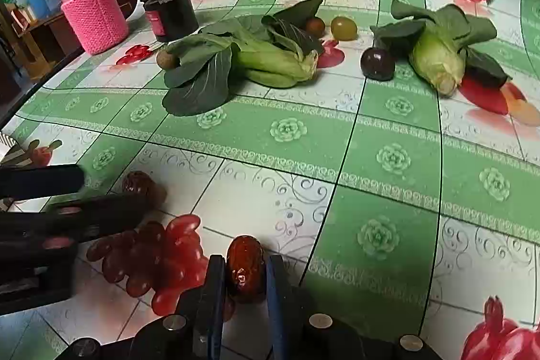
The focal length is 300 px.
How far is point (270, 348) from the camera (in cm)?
10.9
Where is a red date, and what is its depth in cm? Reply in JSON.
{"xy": [246, 269], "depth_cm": 11.3}
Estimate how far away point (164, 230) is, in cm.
15.6
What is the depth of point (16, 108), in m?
0.334
